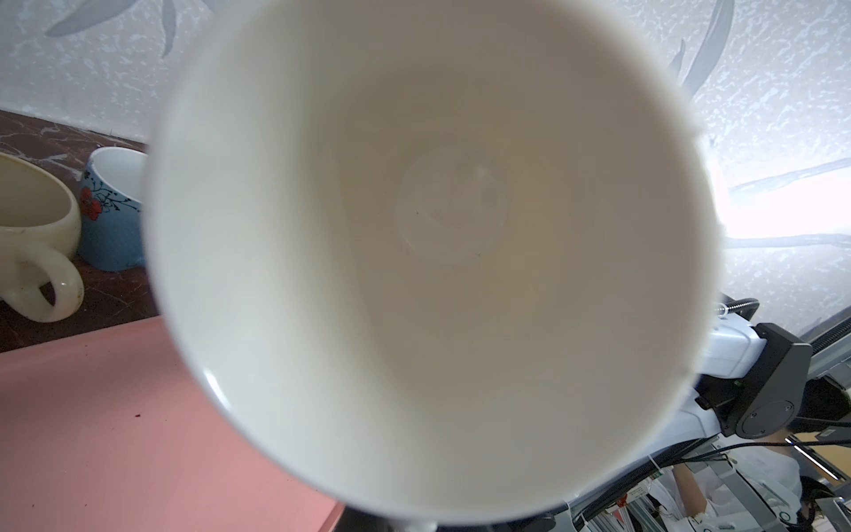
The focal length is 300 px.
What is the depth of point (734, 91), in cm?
54.6
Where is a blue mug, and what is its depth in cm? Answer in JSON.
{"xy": [111, 187], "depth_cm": 26.7}
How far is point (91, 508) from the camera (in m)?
0.206
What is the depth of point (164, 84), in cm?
48.7
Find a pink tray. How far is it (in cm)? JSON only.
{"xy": [122, 453], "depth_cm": 23.4}
